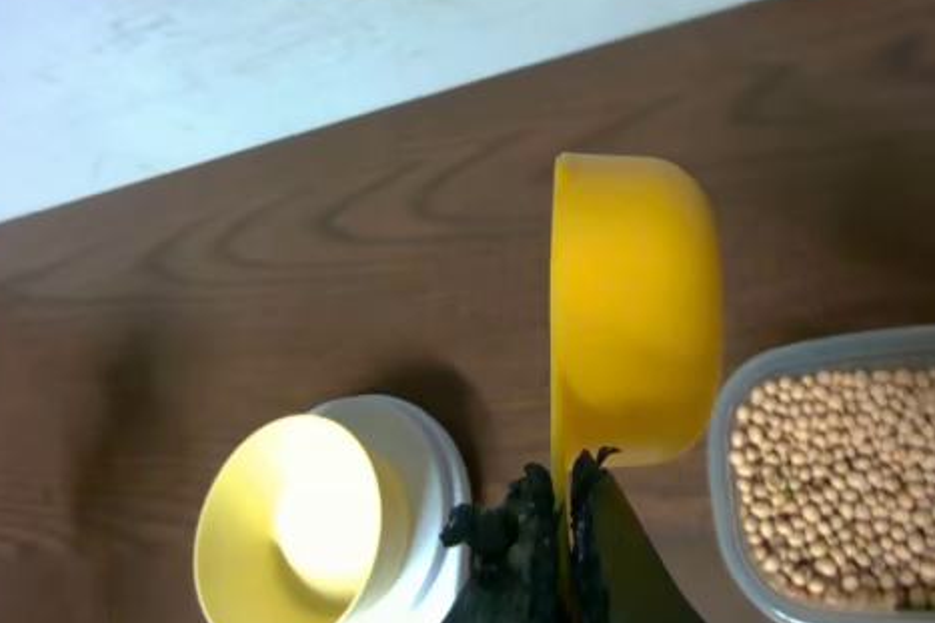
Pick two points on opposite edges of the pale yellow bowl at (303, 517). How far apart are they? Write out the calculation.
True size ≈ 12.1 cm
Edges: (208, 622), (374, 456)
Apparent size = √((374 − 208)² + (622 − 456)²) = 235 px
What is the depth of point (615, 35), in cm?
48.3
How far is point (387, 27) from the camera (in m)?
0.48
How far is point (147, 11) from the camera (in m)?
0.46
